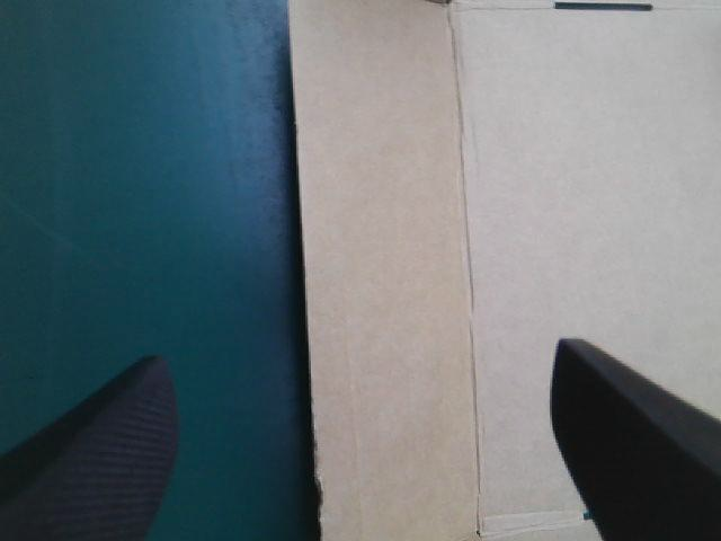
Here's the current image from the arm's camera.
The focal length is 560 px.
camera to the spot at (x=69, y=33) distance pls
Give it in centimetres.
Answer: 26.6 centimeters.
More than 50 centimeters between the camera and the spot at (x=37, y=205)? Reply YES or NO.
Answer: NO.
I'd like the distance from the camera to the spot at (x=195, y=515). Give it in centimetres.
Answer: 27.2 centimeters.
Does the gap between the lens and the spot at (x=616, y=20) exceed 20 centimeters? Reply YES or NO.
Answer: YES.
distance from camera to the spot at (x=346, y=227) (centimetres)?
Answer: 28.7 centimeters.
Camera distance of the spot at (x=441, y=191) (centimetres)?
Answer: 29.7 centimeters.
